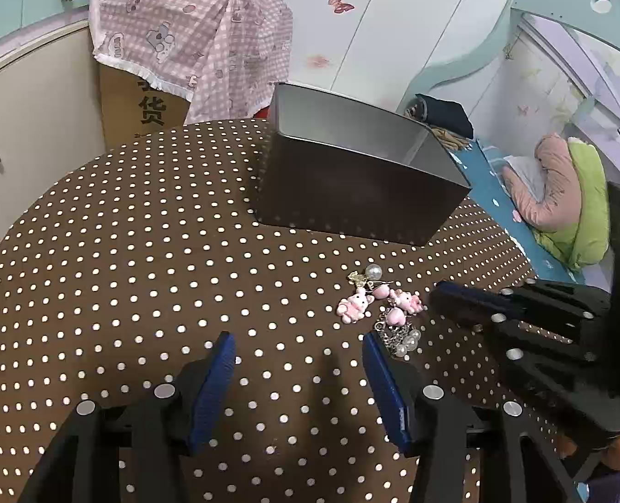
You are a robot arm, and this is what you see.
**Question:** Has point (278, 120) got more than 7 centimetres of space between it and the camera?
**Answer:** yes

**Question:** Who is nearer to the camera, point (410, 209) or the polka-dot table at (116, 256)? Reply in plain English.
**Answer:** Measured from the camera, the closer of point (410, 209) and the polka-dot table at (116, 256) is the polka-dot table at (116, 256).

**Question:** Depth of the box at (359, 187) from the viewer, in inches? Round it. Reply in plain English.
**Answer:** The depth of the box at (359, 187) is 7 inches.

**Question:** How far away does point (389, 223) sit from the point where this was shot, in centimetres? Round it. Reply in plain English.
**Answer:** Point (389, 223) is at a depth of 20 centimetres.

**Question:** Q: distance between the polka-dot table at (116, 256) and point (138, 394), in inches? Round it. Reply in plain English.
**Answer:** The straight-line distance between the polka-dot table at (116, 256) and point (138, 394) is 3 inches.

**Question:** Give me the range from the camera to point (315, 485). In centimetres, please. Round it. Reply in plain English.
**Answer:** The z-distance from the camera to point (315, 485) is 10 centimetres.

